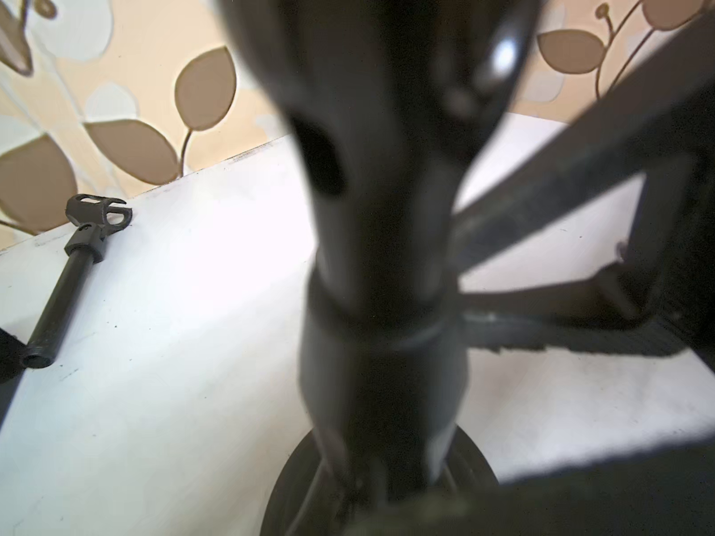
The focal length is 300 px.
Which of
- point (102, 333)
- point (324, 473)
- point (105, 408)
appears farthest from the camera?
point (102, 333)

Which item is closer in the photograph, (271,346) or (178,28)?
(271,346)

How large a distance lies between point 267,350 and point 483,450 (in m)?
0.151

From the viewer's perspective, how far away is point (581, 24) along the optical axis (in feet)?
1.423

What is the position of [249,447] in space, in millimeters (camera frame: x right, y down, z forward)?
(-60, 95, 176)

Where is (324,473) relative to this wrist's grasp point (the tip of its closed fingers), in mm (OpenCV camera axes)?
(-17, -2, -18)

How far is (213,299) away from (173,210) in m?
0.175

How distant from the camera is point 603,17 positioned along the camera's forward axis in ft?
1.351

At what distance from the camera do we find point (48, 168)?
0.370 m

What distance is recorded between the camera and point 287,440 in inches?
6.89

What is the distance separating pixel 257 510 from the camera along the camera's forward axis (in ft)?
0.506

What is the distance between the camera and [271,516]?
0.465 feet

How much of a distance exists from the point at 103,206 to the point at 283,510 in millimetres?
345

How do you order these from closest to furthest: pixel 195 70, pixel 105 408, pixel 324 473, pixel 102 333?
pixel 324 473 < pixel 105 408 < pixel 102 333 < pixel 195 70

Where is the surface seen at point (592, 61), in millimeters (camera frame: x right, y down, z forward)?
(377, -309, 444)

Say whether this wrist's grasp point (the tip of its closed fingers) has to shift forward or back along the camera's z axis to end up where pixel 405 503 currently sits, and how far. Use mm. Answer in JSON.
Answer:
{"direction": "back", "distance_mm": 28}

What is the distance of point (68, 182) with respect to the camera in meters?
0.385

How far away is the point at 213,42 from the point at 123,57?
0.362ft

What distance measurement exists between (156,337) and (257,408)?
4.24 inches

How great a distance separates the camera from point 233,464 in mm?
171

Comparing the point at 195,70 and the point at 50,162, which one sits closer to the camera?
the point at 50,162

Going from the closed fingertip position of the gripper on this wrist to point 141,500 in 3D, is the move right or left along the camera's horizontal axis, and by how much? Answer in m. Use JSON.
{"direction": "left", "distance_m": 0.120}

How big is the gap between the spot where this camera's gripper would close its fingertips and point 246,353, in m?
0.152

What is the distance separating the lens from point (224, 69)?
1.468 feet

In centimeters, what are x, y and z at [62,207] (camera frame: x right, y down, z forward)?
(-34.8, -6.7, 38.9)

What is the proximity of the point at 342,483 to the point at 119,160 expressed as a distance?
48.4 cm

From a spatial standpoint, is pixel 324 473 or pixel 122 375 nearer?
pixel 324 473
